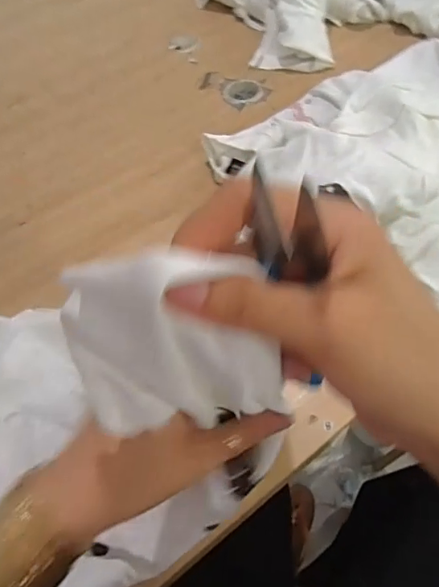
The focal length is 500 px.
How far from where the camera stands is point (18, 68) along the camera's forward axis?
896 mm

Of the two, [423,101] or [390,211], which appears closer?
[390,211]

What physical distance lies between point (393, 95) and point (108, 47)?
0.549 m

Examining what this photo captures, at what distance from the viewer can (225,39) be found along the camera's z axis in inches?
33.89

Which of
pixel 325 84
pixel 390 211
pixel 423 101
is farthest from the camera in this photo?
pixel 325 84

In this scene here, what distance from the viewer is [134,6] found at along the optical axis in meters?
0.959

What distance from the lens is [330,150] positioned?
1.876ft

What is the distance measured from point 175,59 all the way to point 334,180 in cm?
49.9

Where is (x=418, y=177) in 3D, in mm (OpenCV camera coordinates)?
(215, -126, 508)

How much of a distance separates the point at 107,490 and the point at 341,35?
0.856m

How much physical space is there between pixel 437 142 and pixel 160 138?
0.407 metres

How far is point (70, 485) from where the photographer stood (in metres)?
0.270

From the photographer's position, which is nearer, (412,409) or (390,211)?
(412,409)

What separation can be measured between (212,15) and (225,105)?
27.1cm

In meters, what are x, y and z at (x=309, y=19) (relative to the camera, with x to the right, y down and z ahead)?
(0.149, -0.451, 0.757)

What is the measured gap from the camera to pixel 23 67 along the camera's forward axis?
899 millimetres

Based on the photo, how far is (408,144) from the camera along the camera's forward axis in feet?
2.000

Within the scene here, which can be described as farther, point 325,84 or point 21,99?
point 21,99

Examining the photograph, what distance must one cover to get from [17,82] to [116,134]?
0.850ft

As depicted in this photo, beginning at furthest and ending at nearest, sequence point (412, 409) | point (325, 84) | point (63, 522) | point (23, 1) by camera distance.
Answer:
point (23, 1), point (325, 84), point (63, 522), point (412, 409)

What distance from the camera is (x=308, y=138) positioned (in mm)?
592

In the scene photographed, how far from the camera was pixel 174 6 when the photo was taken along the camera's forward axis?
37.16 inches

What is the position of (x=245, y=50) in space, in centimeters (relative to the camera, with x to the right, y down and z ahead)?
(4.7, -43.5, 83.7)
